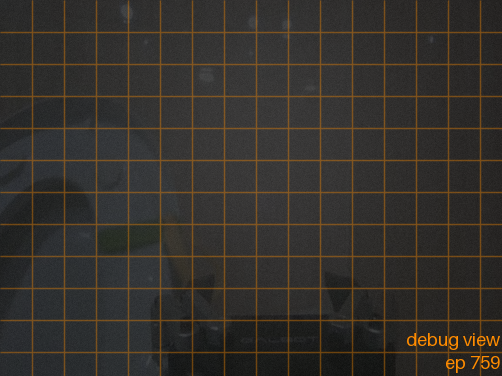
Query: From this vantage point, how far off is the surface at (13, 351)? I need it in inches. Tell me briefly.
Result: Roughly 14.4in from the viewpoint.
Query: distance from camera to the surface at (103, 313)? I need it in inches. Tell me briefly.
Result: 14.6in, roughly.
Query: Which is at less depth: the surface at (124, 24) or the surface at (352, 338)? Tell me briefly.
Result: Looks like the surface at (352, 338).
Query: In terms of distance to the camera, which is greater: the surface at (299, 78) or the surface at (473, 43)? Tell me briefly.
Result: The surface at (299, 78) sits farther back.
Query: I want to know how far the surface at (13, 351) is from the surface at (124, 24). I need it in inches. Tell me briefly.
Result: About 21.5in, straight-line.
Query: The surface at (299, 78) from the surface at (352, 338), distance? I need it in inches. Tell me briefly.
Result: Best guess: 23.7in.
